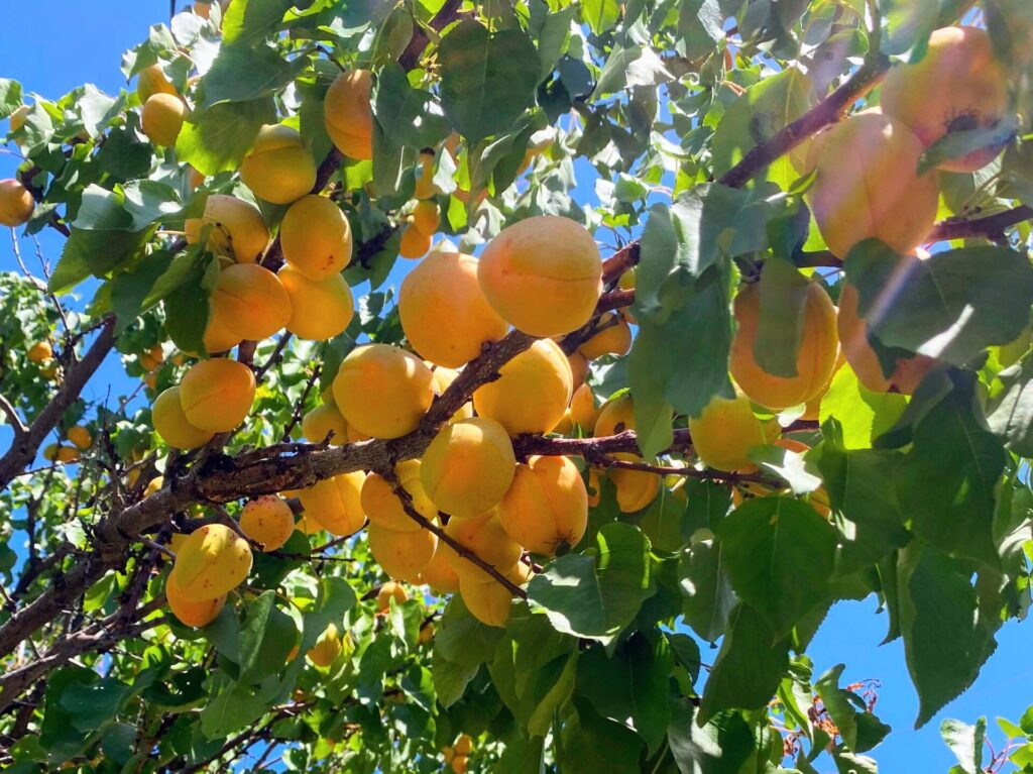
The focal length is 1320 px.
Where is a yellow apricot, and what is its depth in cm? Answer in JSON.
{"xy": [950, 91], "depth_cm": 44.3}
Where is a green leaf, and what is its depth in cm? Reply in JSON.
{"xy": [941, 629], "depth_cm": 47.1}
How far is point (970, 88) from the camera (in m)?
0.442
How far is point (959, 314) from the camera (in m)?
0.415
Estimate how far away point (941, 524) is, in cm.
43.8
